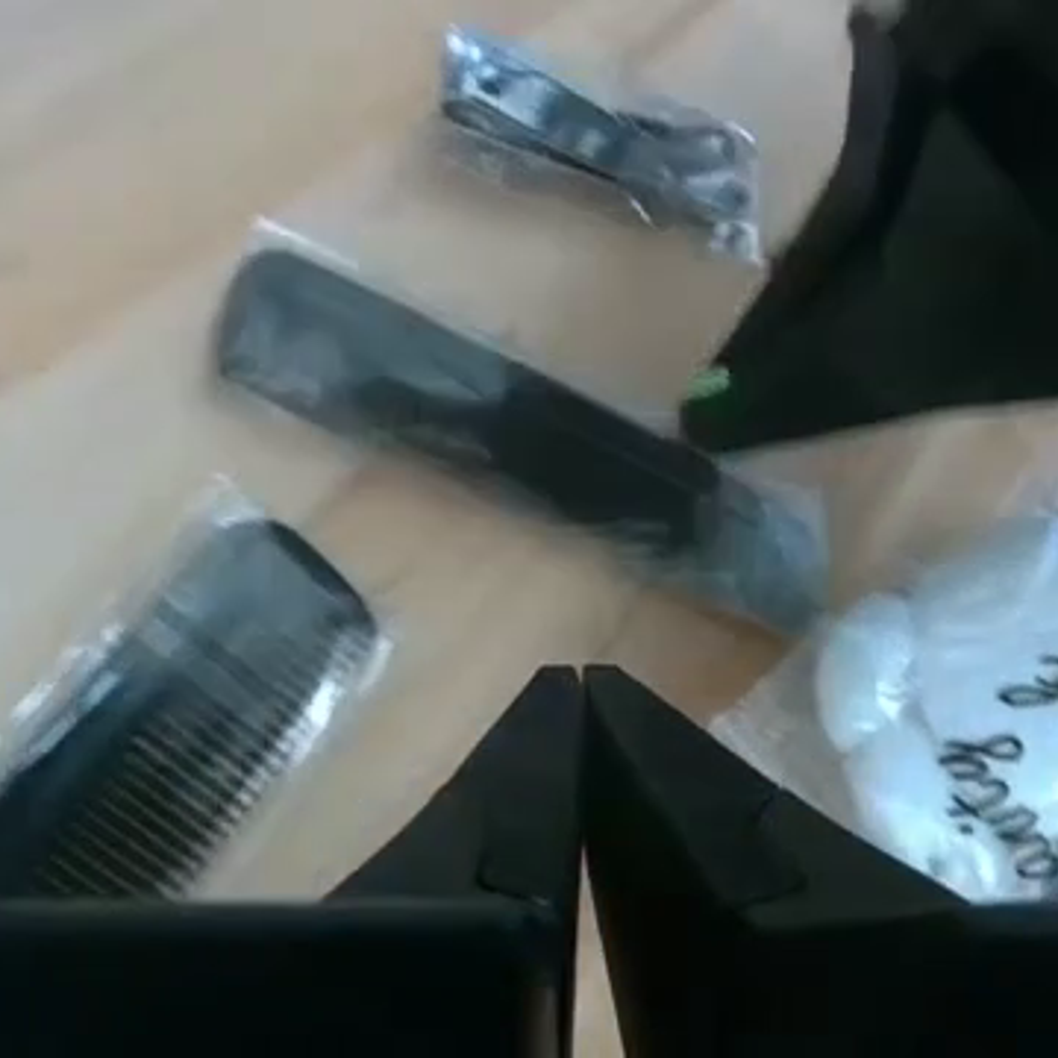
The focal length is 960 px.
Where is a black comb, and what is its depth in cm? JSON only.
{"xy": [210, 695], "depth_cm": 14.3}
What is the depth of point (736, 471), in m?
0.200
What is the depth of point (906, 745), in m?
0.166
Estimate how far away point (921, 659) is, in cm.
17.1
